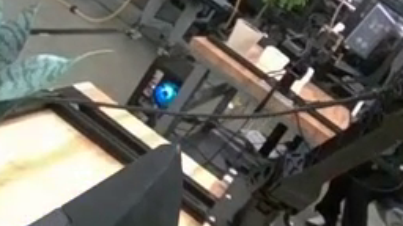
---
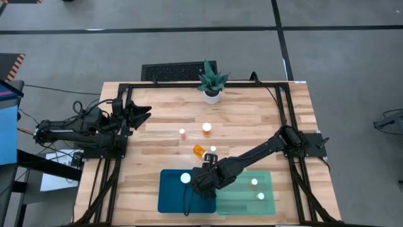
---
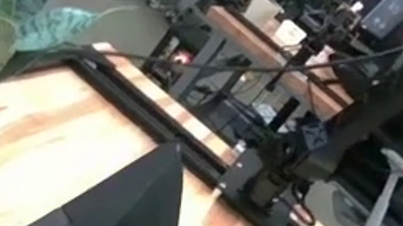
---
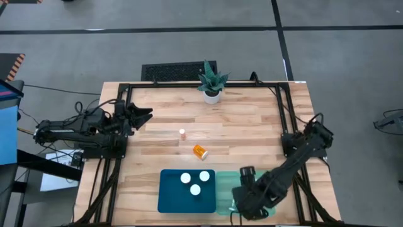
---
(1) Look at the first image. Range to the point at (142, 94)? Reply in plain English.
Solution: Around 2828 millimeters.
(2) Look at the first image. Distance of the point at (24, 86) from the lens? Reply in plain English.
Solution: 431 millimeters from the camera.
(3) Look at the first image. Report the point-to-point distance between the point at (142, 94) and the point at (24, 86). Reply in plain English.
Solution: Just about 2405 millimeters.
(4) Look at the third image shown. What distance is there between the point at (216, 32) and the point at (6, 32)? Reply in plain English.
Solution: It comes to 1784 millimeters.
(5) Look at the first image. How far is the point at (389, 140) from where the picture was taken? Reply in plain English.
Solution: The depth is 618 millimeters.
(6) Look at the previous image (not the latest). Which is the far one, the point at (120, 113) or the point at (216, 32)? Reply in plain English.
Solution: The point at (216, 32) is the more distant one.
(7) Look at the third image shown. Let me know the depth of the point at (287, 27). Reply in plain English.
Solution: About 2275 millimeters.
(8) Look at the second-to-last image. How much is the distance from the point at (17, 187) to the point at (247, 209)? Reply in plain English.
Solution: Estimated: 359 millimeters.
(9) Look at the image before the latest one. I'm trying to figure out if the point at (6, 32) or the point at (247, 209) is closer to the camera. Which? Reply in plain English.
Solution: The point at (6, 32) is nearer the lens.
